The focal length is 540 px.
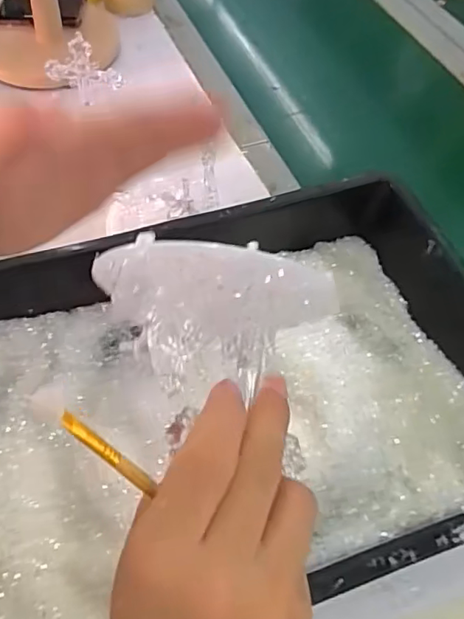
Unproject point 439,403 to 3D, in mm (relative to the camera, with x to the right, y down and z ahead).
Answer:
(160, 69, 465)

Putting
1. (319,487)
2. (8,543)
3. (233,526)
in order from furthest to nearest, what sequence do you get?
(319,487) > (8,543) > (233,526)

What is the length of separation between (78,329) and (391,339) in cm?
27.5

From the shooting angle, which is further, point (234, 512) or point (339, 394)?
point (339, 394)

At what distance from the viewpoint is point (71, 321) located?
1.520ft

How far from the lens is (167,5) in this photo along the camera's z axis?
0.806 m

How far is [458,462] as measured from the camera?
441 millimetres

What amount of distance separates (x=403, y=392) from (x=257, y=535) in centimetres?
27.6

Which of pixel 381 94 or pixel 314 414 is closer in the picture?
pixel 314 414

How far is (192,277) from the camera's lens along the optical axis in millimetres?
262

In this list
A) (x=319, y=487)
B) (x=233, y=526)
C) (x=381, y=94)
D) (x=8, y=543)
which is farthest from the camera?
(x=381, y=94)

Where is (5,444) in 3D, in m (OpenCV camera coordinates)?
(-0.167, 0.096, 0.398)

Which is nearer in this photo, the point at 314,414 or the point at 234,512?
the point at 234,512

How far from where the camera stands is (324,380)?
0.446 m

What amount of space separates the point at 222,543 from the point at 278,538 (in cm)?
2.5

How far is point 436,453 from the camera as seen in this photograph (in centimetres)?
44.6

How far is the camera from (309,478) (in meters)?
0.432

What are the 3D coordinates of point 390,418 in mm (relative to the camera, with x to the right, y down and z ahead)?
(122, 82, 465)

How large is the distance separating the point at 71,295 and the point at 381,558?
0.296 metres

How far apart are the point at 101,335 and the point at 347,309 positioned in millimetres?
220

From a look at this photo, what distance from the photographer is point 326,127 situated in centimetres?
139.3

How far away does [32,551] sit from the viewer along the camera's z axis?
1.199 feet

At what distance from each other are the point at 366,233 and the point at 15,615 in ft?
1.375
